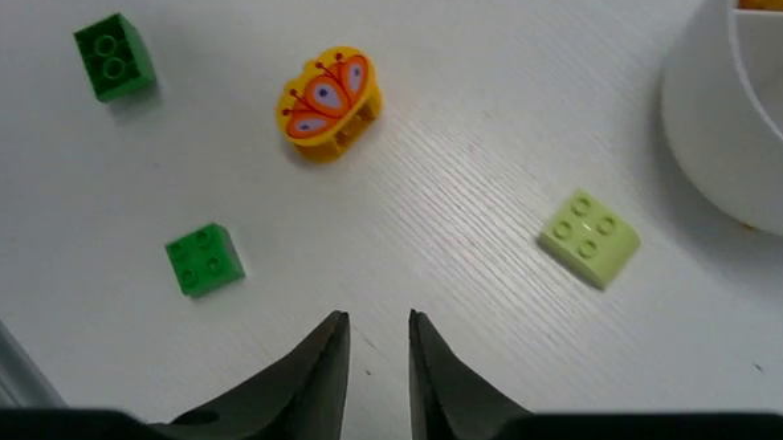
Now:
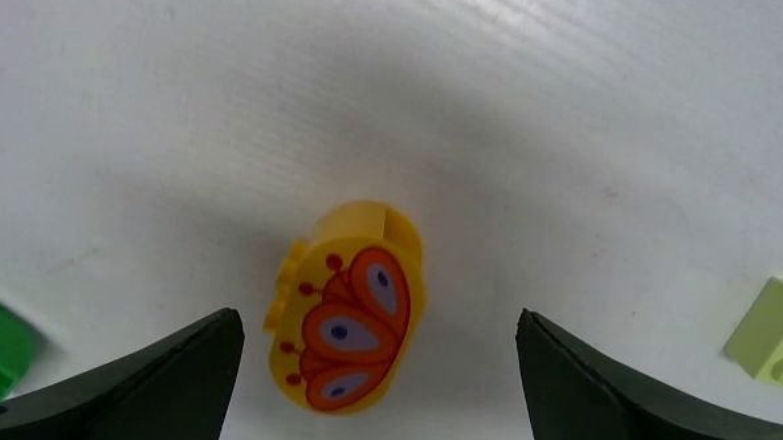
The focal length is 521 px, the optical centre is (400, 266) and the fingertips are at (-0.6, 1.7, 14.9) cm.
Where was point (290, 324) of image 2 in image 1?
[301, 81]
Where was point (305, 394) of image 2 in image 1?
[287, 123]
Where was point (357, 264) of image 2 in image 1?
[348, 61]
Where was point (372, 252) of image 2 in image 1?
[358, 58]
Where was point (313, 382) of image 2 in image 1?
[295, 117]
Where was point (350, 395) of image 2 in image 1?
[309, 132]
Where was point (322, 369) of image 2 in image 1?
[304, 110]
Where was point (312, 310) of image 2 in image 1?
[316, 77]
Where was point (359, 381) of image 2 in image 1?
[318, 124]
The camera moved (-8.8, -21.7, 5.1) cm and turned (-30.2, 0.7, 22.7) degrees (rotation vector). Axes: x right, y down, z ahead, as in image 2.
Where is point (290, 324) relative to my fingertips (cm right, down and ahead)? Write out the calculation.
In image 1: (301, 81)
Lens distortion: small
With the camera's turn undone = (301, 81) rotated by (30.2, -0.7, -22.7) degrees = (93, -247)
Shift in y = -247 - 324 = -571 px
Pixels from centre = -247 - 266 = -513 px
Depth = (focal length × move down - pixels from centre × move ahead) / shift = (521 × (-21.7) - (-513) × 5.1) / (-571) = (-11305.7 - (-2616.3)) / (-571) = -8689.4 / (-571) = 15.2 cm
Right of the camera = (x - centre x) × depth / focal length = (290 - 400) × 15.2 / 521 = -3.2 cm
Down from the camera = (y - centre y) × depth / focal length = (324 - 266) × 15.2 / 521 = 1.7 cm
Offset = (right, down, depth) - fingertips = (-3.2, 1.7, 15.2) - (-0.6, 1.7, 14.9) = (-2.6, 0.0, 0.3) cm
Is that point where the fingertips would close? maybe
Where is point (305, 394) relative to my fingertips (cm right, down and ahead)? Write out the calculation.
In image 1: (287, 123)
Lens distortion: small
With the camera's turn undone = (287, 123) rotated by (30.2, -0.7, -22.7) degrees = (113, -167)
Shift in y = -167 - 394 = -561 px
Pixels from centre = -167 - 266 = -433 px
Depth = (focal length × move down - pixels from centre × move ahead) / shift = (521 × (-21.7) - (-433) × 5.1) / (-561) = (-11305.7 - (-2208.3)) / (-561) = -9097.4 / (-561) = 16.2 cm
Right of the camera = (x - centre x) × depth / focal length = (305 - 400) × 16.2 / 521 = -3.0 cm
Down from the camera = (y - centre y) × depth / focal length = (394 - 266) × 16.2 / 521 = 4.0 cm
Offset = (right, down, depth) - fingertips = (-3.0, 4.0, 16.2) - (-0.6, 1.7, 14.9) = (-2.4, 2.3, 1.3) cm
Is that point where the fingertips would close? no
